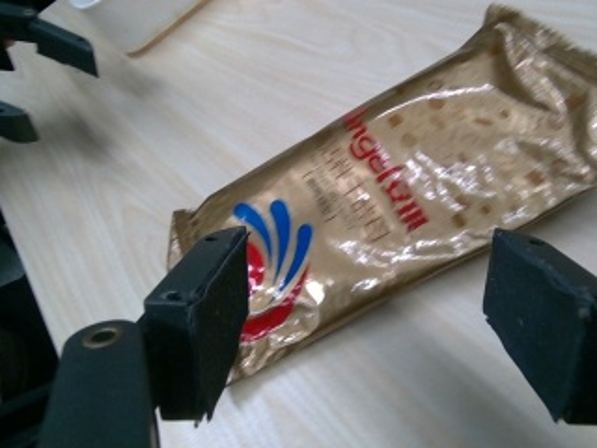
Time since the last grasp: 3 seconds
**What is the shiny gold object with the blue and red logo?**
It is a sealed foil packet.

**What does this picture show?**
A shiny gold packet with red lettering lies on a pale wood-grain table, with black gripper fingers in the foreground.

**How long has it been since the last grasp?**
It has been 3 seconds since the last grasp.

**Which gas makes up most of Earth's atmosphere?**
Nitrogen

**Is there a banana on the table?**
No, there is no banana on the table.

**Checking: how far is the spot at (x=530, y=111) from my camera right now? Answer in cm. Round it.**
14

